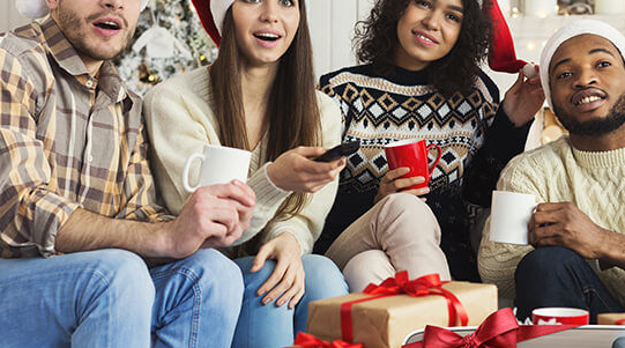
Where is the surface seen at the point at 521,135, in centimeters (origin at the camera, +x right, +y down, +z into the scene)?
(51, -9, 218)

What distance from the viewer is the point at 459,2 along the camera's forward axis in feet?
7.39

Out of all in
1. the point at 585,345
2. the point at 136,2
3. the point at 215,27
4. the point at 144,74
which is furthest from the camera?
the point at 144,74

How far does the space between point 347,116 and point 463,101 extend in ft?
0.96

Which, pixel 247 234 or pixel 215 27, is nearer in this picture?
pixel 247 234

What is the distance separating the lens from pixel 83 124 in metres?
1.67

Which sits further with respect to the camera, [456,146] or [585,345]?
[456,146]

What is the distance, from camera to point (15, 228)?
1.45 m

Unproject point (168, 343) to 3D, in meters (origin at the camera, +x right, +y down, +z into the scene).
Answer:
(-0.24, 0.28, 1.50)

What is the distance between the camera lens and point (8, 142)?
1471 mm

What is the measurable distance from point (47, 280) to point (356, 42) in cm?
141

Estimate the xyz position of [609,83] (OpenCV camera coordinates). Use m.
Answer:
(0.60, -0.18, 1.81)

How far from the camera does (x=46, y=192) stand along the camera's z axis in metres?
1.47

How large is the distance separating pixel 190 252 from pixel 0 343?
0.32m

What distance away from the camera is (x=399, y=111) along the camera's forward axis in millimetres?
2186

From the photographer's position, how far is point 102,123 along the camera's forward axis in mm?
1704

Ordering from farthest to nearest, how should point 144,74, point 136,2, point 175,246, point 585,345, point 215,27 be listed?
1. point 144,74
2. point 215,27
3. point 136,2
4. point 175,246
5. point 585,345

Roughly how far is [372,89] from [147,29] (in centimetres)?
169

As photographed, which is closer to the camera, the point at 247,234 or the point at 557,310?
the point at 557,310

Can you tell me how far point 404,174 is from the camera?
1.90m

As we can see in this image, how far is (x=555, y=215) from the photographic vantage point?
1.63 metres

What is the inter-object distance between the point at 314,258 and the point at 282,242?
0.08 meters

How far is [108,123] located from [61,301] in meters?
0.43
